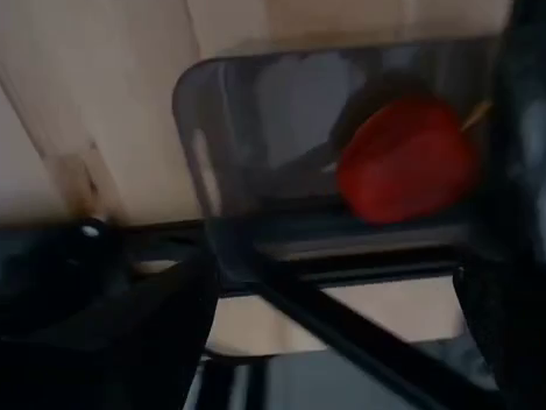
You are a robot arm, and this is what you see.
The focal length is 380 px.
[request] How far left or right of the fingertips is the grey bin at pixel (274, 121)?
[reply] left by 37 millimetres
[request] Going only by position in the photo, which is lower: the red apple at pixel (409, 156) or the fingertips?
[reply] the fingertips
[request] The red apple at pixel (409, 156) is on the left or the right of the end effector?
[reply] right
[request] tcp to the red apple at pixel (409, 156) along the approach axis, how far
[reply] 117 millimetres
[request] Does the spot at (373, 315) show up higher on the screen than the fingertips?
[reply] no
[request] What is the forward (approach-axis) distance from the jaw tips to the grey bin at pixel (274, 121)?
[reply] 172 millimetres
